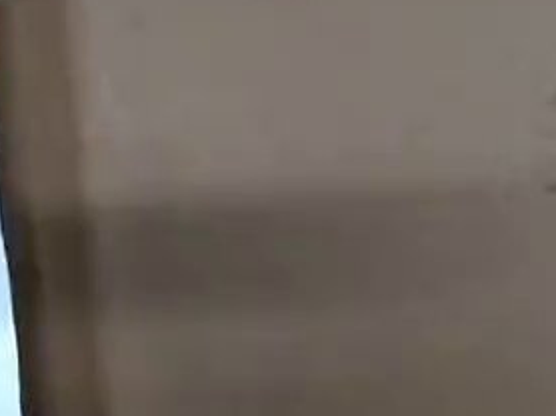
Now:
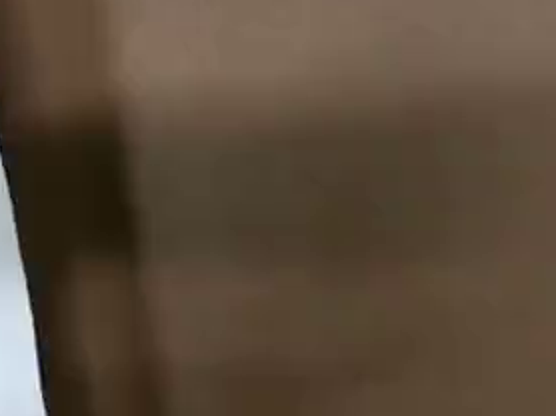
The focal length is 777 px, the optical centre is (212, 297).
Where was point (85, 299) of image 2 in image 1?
[51, 335]
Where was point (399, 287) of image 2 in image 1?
[261, 335]
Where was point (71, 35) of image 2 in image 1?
[54, 156]
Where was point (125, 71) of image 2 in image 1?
[89, 183]
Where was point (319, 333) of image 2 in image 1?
[210, 364]
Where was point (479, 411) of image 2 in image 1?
out of view
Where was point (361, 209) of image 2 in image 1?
[238, 283]
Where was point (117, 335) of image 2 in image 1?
[73, 362]
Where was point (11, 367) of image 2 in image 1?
out of view
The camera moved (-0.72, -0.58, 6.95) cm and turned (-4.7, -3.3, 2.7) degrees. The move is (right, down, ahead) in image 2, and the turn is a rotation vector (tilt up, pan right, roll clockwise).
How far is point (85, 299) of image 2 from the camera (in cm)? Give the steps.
Same point in image 1: (51, 335)
Lens distortion: small
With the camera's turn undone = (51, 335) rotated by (4.7, 3.3, -2.7) degrees = (98, 278)
Shift in y = 278 - 299 = -21 px
Pixels from centre = 278 - 297 = -19 px
Depth = (focal length * move down - pixels from centre * move ahead) / shift = (777 * (-0.58) - (-19) * 6.95) / (-21) = (-450.66 - (-132.05)) / (-21) = -318.61 / (-21) = 15.2 cm
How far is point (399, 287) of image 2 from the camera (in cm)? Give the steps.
Same point in image 1: (261, 335)
Lens distortion: small
With the camera's turn undone = (261, 335) rotated by (4.7, 3.3, -2.7) degrees = (306, 268)
Shift in x = 306 - 399 = -93 px
Pixels from centre = 306 - 212 = 94 px
Depth = (focal length * move right - pixels from centre * move ahead) / shift = (777 * (-0.72) - 94 * 6.95) / (-93) = (-559.44 - 653.3) / (-93) = -1212.74 / (-93) = 13.0 cm
